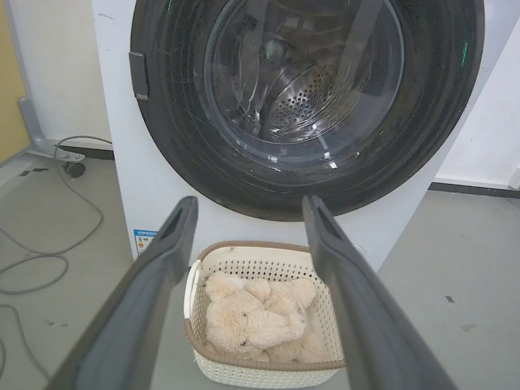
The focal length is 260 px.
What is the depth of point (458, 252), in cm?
87.4
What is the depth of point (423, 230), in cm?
95.0
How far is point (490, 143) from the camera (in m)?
1.076
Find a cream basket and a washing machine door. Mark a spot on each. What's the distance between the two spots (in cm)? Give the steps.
Cream basket: pixel (198, 357), depth ≈ 41.2 cm
Washing machine door: pixel (442, 109), depth ≈ 40.6 cm
Gap across the image ≈ 54.9 cm
Depth gap = 41.2 − 40.6 = 0.6 cm
Total distance = √(gap across the image² + depth gap²) = √(54.9² + 0.6²) = 54.9 cm
